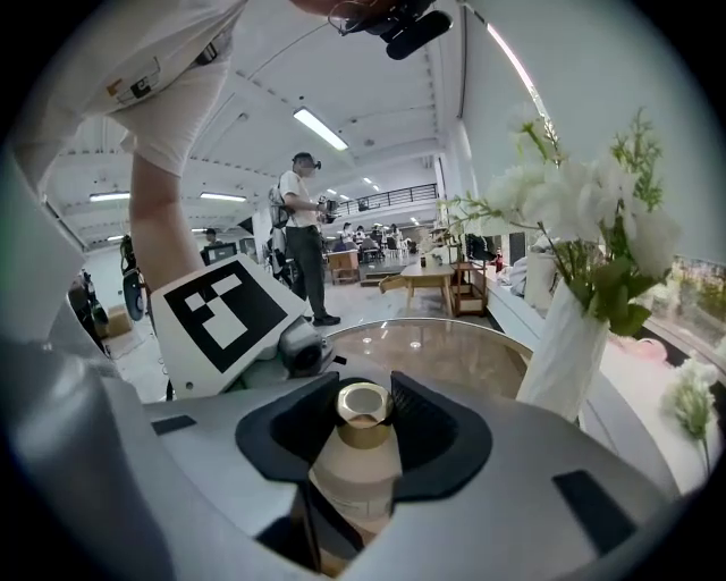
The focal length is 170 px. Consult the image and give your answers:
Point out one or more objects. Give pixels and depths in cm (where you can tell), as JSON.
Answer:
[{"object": "container", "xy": [355, 466]}, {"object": "white vase", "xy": [563, 353]}, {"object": "person", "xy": [304, 240], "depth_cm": 155.2}]

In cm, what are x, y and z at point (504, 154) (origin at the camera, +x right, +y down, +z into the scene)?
(110.8, -108.0, 93.1)

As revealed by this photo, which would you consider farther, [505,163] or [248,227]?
[248,227]

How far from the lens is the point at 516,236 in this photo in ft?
3.750

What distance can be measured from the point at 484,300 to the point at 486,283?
15.8cm

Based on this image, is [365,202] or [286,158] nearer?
[286,158]

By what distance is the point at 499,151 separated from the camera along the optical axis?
0.983 meters

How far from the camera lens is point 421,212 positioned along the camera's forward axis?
14.373ft

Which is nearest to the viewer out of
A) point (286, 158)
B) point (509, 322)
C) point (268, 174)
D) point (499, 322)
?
point (509, 322)

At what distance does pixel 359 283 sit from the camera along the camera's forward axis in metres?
3.900

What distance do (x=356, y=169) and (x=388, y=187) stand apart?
126.4 centimetres

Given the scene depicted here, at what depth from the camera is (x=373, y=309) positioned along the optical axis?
216.2 cm

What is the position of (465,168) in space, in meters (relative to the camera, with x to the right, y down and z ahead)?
(1.389, -1.689, 1.900)

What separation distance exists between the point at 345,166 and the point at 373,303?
330.6cm

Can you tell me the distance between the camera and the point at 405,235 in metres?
4.661

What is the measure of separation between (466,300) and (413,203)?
150.30 inches

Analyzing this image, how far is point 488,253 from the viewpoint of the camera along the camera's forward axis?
47.88 inches

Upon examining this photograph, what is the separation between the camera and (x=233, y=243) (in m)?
1.694
